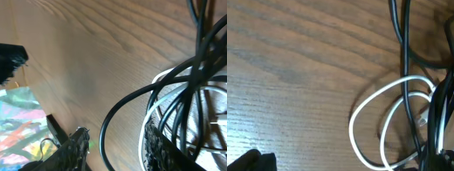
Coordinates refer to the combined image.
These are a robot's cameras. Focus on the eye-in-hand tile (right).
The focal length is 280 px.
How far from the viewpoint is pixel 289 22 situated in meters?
0.198

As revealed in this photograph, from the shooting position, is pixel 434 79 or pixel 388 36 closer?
pixel 388 36

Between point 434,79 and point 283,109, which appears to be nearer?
point 283,109

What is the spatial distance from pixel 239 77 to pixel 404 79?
0.131 metres

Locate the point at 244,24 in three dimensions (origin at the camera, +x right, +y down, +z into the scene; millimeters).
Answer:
(-63, -40, 189)

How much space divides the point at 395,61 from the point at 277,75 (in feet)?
0.322

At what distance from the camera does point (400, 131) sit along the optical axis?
0.870 feet

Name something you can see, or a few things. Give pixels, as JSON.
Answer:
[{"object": "black cables", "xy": [447, 110]}]

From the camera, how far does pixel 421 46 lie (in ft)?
0.803

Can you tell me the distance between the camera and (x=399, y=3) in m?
0.224

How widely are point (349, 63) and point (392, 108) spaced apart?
0.198 feet

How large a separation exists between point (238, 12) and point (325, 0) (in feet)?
0.196

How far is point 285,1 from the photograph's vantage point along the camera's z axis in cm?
19.3

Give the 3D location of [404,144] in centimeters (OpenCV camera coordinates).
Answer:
(6.1, 5.5, 27.1)

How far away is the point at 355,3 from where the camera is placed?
211mm

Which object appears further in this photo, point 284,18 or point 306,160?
point 306,160

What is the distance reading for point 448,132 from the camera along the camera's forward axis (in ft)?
0.938

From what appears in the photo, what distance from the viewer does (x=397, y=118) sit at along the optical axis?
0.851 feet
